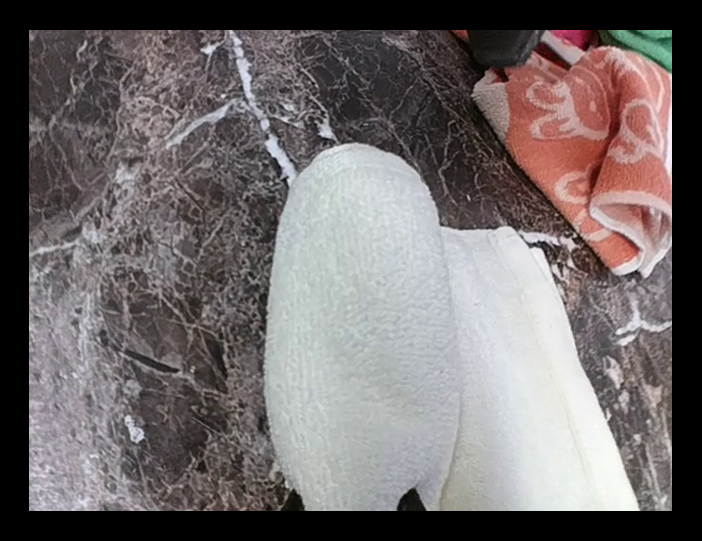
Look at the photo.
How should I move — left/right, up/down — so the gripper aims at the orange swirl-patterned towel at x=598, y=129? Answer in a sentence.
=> To point right at the orange swirl-patterned towel at x=598, y=129, I need to shift 12.5 cm to the right and 8.3 cm up.
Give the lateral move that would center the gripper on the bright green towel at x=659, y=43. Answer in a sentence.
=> In the left-right direction, the bright green towel at x=659, y=43 is displaced from the claw by 22.3 cm to the right.
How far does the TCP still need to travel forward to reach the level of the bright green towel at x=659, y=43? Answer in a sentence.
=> Measured along the approach axis, the fingertips are short of the bright green towel at x=659, y=43 by 20.9 cm.
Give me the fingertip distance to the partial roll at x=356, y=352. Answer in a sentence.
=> The separation between the fingertips and the partial roll at x=356, y=352 measures 4.1 cm.
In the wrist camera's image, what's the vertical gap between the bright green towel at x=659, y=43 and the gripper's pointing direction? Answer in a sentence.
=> The up/down offset of the bright green towel at x=659, y=43 from the tool axis, in the gripper's own frame, is 15.6 cm up.
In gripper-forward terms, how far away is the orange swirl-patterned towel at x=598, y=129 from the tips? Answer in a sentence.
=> The forward distance from the fingertips along the approach axis to the orange swirl-patterned towel at x=598, y=129 is 13.6 cm.
